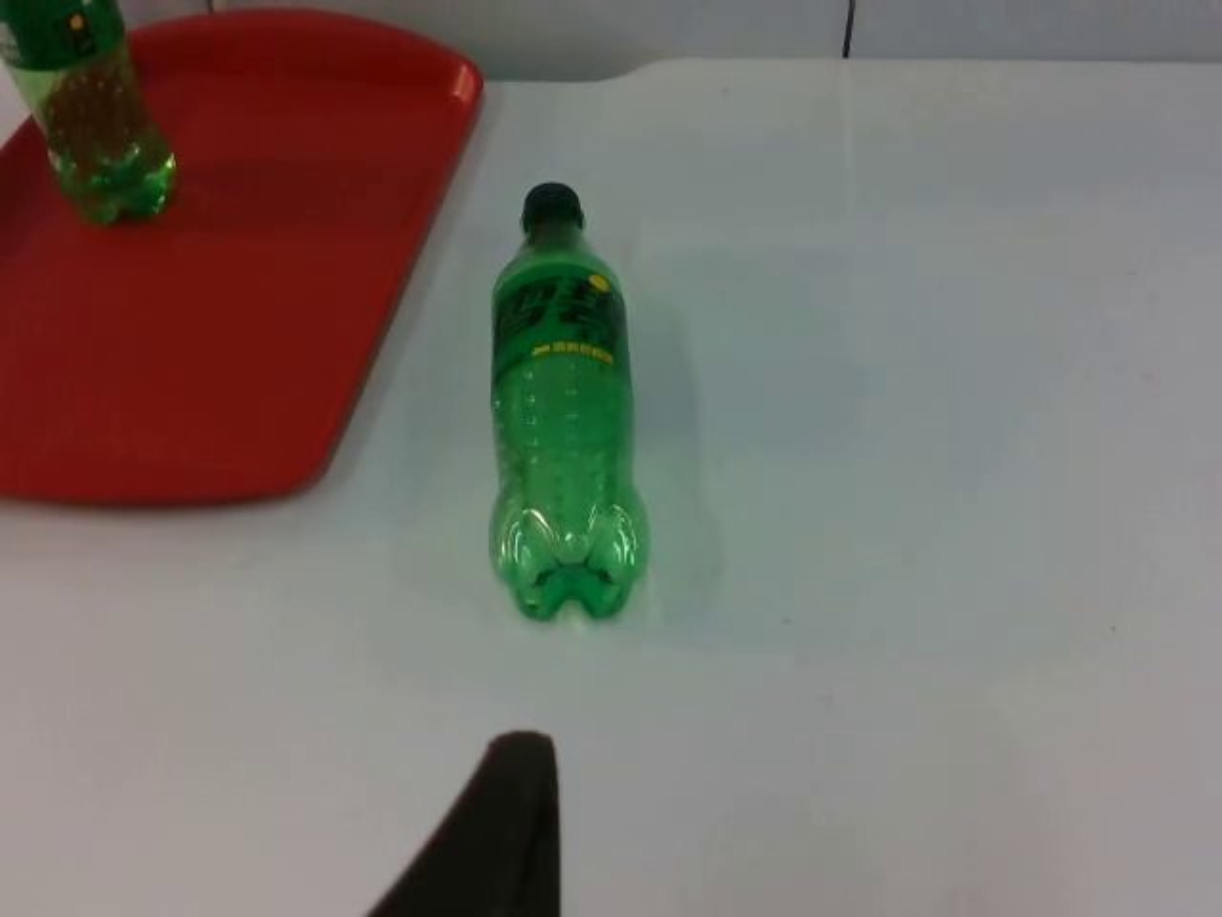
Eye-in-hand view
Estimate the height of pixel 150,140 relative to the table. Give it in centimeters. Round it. Its height is 4 cm.
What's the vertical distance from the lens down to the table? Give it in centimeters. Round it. The camera is at 39 cm.
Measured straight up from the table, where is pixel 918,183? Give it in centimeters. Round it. Its height is 0 cm.
